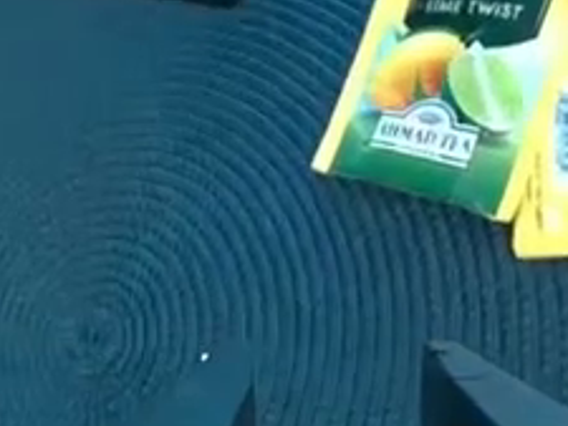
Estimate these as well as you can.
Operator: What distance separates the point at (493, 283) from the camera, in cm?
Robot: Roughly 22 cm
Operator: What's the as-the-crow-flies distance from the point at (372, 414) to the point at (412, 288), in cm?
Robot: Roughly 4 cm
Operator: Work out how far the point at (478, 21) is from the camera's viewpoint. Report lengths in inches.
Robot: Roughly 9 in
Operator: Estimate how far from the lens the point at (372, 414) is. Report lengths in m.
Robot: Roughly 0.23 m
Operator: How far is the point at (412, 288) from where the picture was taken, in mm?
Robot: Roughly 232 mm
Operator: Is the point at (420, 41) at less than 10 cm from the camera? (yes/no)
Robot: No
